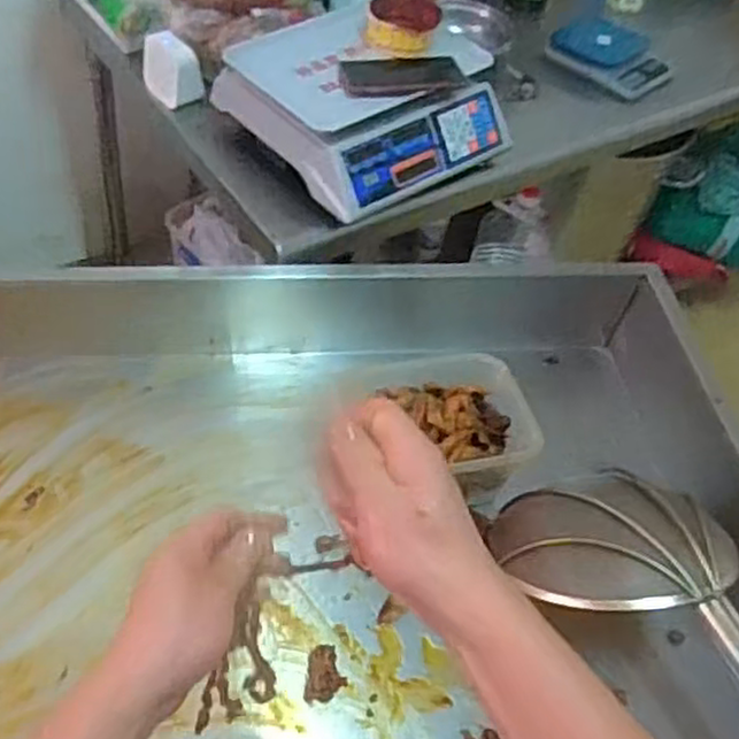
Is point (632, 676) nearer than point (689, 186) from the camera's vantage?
Yes

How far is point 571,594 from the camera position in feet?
2.923

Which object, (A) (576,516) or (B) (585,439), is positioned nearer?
(A) (576,516)

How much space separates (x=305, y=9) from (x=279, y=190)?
10.24 inches

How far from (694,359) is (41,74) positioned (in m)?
1.137

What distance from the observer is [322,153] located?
40.65 inches

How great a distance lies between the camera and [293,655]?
886 mm

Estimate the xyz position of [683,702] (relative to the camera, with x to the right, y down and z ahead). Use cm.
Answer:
(32.9, 35.4, 90.0)

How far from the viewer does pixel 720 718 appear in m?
0.931

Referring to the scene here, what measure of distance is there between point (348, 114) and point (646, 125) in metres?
0.498

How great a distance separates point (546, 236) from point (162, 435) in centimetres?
95.8

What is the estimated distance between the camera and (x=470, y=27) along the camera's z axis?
4.312 ft

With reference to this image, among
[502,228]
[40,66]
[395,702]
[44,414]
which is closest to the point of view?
[395,702]

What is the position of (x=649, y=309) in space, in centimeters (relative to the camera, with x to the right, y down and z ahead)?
(36.1, -7.5, 114.7)

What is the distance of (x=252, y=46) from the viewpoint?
1.067m

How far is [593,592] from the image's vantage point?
0.882 meters

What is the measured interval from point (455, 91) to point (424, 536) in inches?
32.85

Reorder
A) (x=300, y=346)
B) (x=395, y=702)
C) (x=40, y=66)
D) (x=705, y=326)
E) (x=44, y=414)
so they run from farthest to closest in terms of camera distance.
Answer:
(x=705, y=326), (x=40, y=66), (x=300, y=346), (x=44, y=414), (x=395, y=702)

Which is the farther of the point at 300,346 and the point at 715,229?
the point at 715,229

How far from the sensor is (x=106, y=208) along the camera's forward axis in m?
1.602

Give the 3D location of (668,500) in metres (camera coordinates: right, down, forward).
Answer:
(0.314, 0.142, 0.920)

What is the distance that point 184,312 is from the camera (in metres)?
1.135

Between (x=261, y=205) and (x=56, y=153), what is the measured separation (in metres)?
0.611
